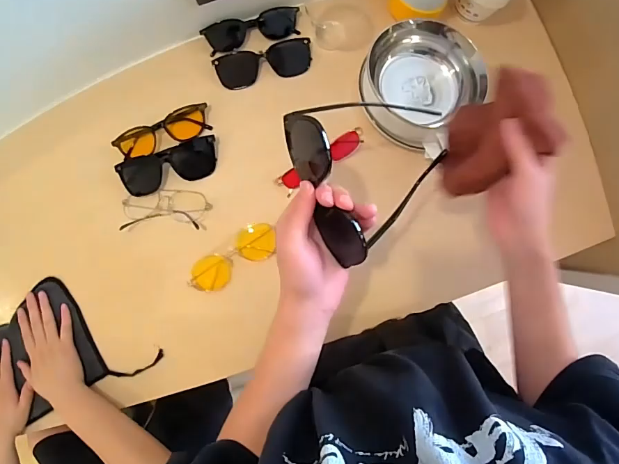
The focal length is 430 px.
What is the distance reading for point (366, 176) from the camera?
0.57m

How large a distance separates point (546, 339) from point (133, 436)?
0.54 m

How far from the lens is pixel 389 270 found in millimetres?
578

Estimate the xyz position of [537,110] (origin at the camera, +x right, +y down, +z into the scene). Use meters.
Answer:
(0.198, -0.113, 0.328)

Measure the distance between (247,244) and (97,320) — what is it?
0.834 feet

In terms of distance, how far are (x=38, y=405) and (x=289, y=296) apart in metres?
0.50

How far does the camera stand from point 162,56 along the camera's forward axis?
0.56m

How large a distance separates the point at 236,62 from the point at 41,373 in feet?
1.76

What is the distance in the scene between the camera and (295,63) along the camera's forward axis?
77.6cm

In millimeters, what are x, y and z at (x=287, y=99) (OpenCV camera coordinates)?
(-31, -185, 578)

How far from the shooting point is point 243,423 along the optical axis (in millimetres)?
371

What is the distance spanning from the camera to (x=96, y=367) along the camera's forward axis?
0.56 m

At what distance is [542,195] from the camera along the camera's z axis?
34.6cm

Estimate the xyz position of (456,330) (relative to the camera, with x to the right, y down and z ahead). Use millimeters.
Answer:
(181, 119, 496)

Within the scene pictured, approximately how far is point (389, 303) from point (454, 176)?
0.767 ft

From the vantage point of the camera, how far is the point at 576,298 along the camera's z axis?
126.5 cm

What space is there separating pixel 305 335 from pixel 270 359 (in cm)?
3.8

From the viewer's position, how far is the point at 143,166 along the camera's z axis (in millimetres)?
559
